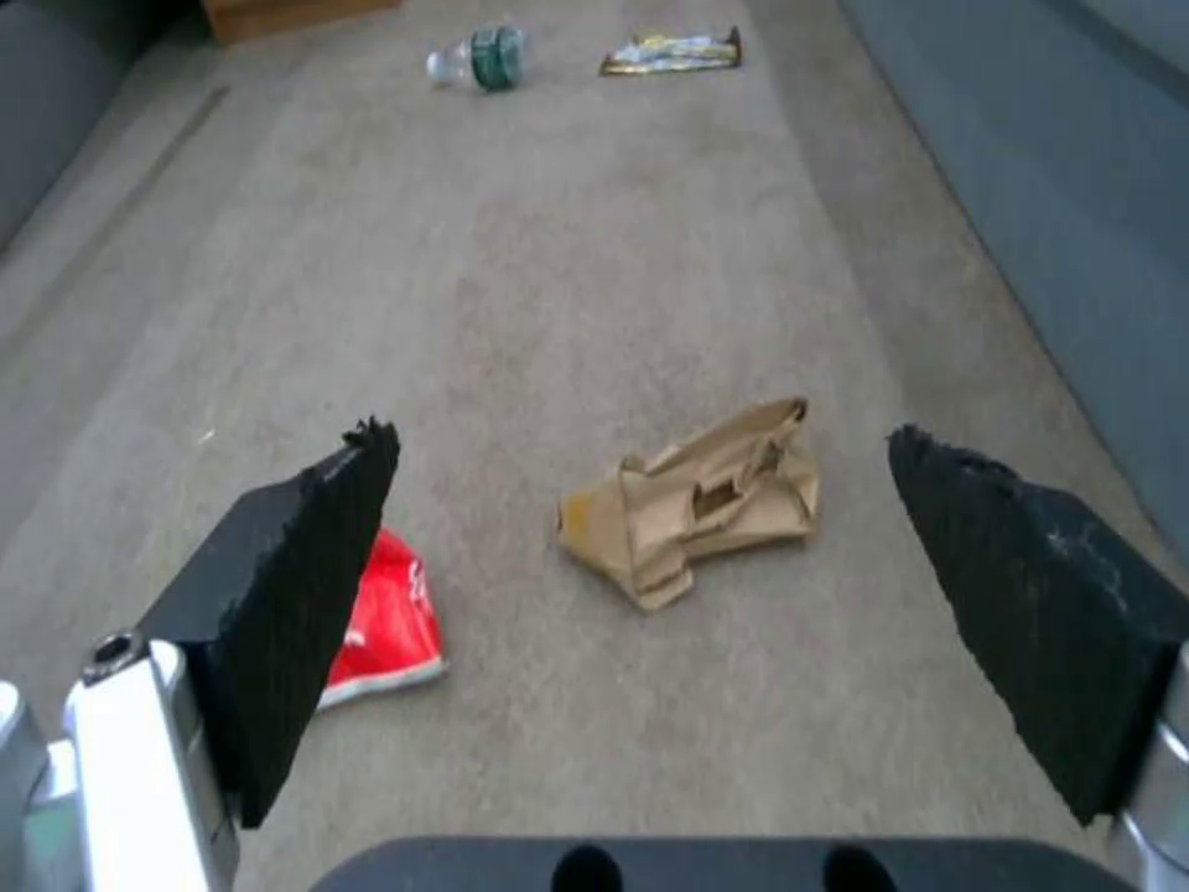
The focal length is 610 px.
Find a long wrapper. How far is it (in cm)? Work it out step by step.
Location: (671, 50)
Edge pixels: (603, 60), (740, 47)
Apparent span = sqrt((740 - 603)^2 + (60 - 47)^2) = 138 px
True span ≈ 19.9 cm
Distance = focal length * true span / apparent span = 610 * 19.9 / 138 = 88.0 cm
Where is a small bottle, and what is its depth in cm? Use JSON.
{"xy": [478, 60], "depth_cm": 87.9}
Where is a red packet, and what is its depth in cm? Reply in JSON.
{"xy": [387, 620], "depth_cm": 38.4}
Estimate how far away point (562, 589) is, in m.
0.417
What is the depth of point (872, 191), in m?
0.620
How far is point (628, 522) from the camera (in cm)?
38.5
